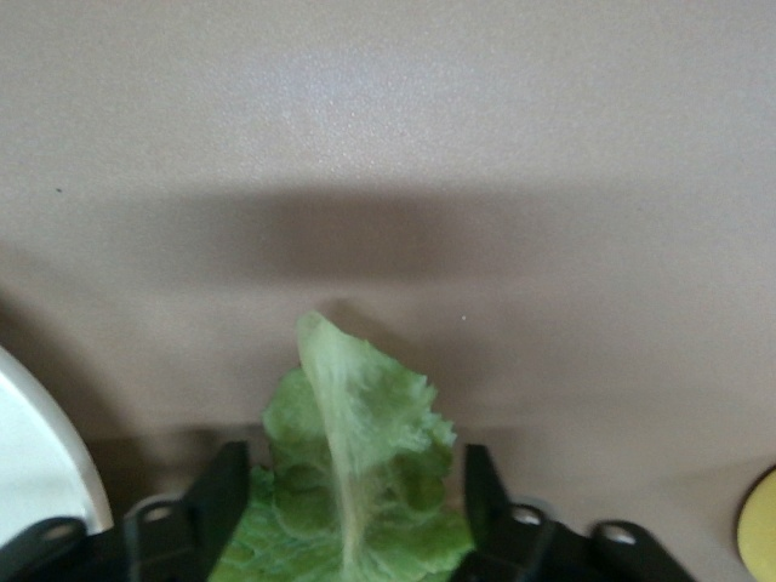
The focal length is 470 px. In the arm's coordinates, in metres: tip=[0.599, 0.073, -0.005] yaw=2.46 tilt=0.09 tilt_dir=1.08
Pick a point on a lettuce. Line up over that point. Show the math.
Lettuce: pixel (352, 486)
Going straight down, the gripper lands at: (360, 463)
Error right in the image ≈ -0.001 m
Error up in the image ≈ 0.007 m, ignoring height (the point only appears below the landing spot because of the viewpoint)
Image right, in the arm's axes = (cos(yaw), sin(yaw)) = (cos(2.46), sin(2.46)) = (-0.777, 0.630)
Image up, in the arm's axes = (-sin(yaw), cos(yaw)) = (-0.630, -0.777)
Move = error right × image right + error up × image up = -0.001 × (-0.777, 0.630) + 0.007 × (-0.630, -0.777) = (-0.004, -0.006) m
New position = tip + move = (0.599, 0.073) + (-0.004, -0.006) = (0.595, 0.067) m
Length of the move = √((-0.004)² + (-0.006)²) = 0.007 m
Lined up to begin with (within 0.02 m)? 0.007 < 0.02, so yes
